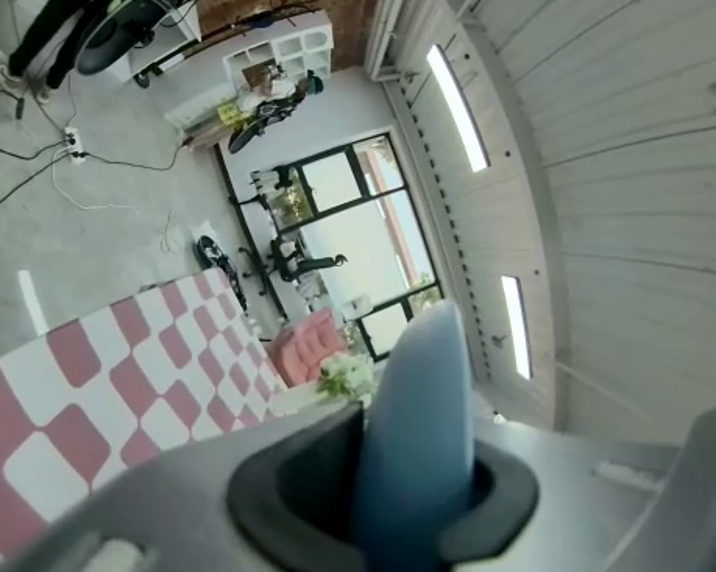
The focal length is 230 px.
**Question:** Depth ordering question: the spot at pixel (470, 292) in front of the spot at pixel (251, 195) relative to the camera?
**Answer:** No

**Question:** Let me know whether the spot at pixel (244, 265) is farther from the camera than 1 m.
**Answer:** Yes

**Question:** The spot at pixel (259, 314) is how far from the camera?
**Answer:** 2.72 m

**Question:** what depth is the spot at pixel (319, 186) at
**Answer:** 3.49 m

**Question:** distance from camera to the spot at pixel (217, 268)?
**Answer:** 0.70 m

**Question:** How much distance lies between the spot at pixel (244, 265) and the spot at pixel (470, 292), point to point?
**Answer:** 3.45 m

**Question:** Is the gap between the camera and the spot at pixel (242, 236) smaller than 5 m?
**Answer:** Yes

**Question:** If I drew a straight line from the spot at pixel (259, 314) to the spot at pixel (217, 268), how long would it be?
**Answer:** 2.18 m

